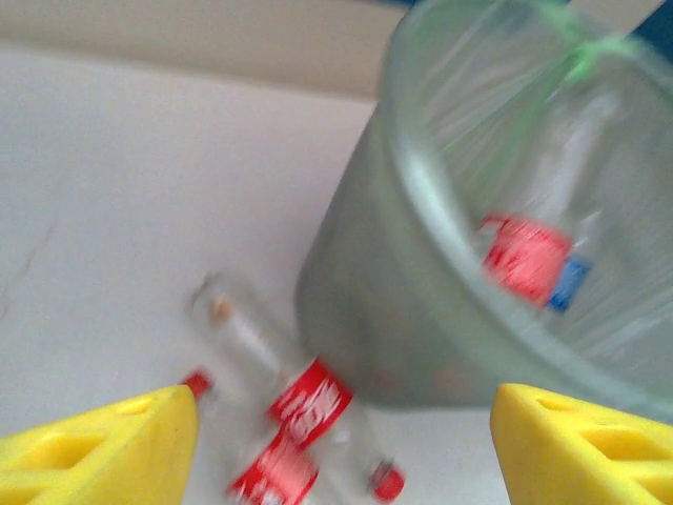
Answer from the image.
**Say the depth of the surface at [576, 310]. Roughly is fine.**
0.31 metres.

**Determine whether the surface at [195, 158] is positioned farther from the camera than the surface at [632, 147]. Answer yes or no.**
Yes.

**From the camera, how far is the surface at [612, 356]? Roughly is fine.**
0.27 metres.

**Depth to the surface at [233, 173], please. Roughly is fine.**
0.47 metres.

